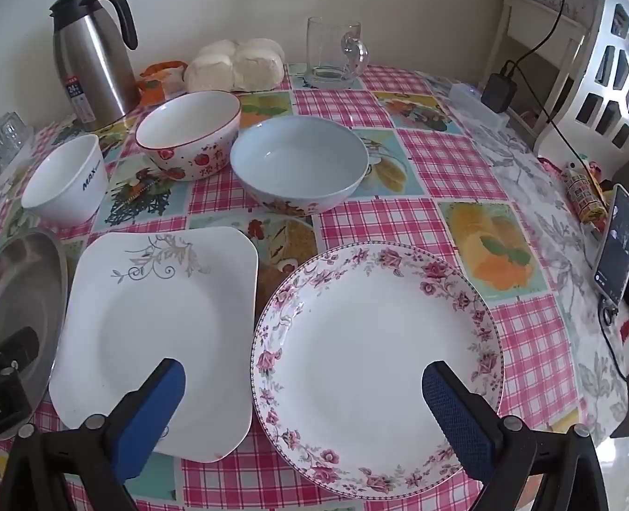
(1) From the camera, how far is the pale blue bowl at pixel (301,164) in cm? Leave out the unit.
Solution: 25.6
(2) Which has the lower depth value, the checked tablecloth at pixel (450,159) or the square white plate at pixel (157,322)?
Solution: square white plate
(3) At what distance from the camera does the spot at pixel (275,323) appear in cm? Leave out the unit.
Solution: 18.3
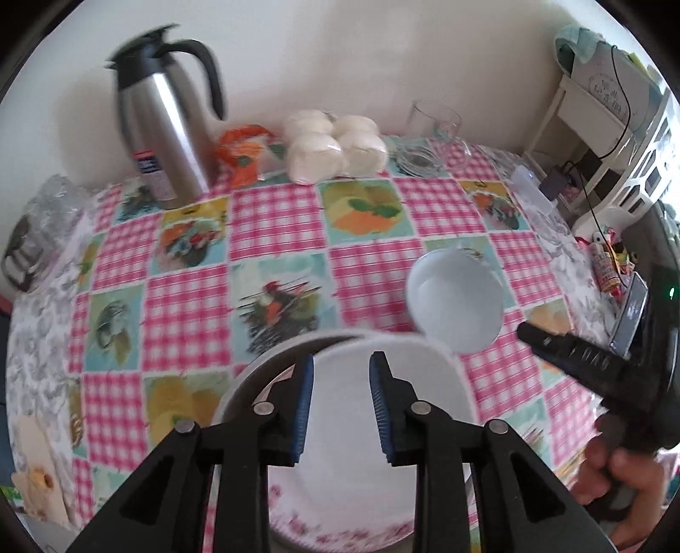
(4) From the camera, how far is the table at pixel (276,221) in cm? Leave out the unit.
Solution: 32.5
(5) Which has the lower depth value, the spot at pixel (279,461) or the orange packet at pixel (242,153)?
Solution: spot at pixel (279,461)
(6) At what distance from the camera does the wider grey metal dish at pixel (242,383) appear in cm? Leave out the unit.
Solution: 18.8
